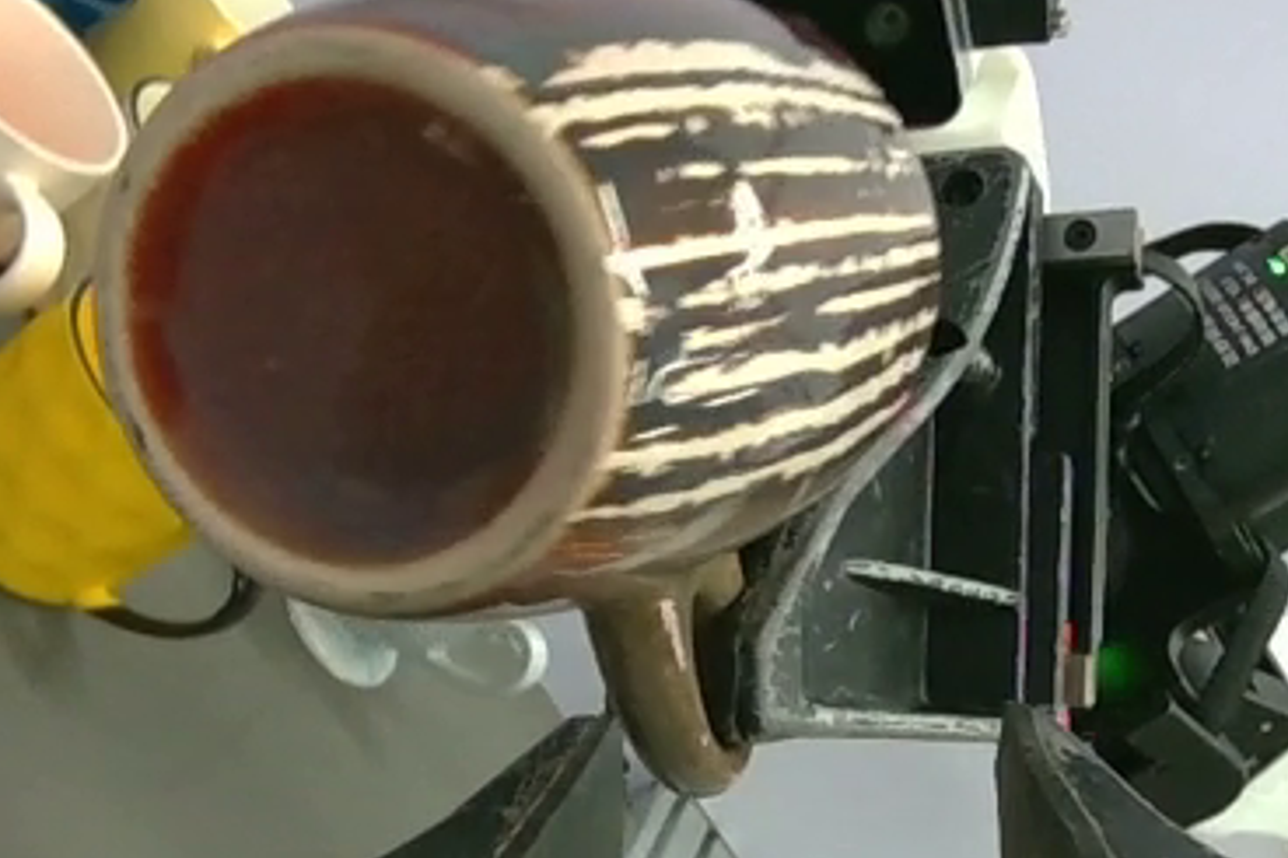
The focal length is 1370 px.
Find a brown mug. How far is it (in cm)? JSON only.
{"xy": [523, 281], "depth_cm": 9.9}
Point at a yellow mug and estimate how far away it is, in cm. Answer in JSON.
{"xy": [33, 492], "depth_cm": 43.0}
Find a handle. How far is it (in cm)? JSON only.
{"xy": [649, 635], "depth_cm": 14.8}
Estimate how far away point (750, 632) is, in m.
0.17
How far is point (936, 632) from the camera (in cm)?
22.7
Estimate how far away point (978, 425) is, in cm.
23.2
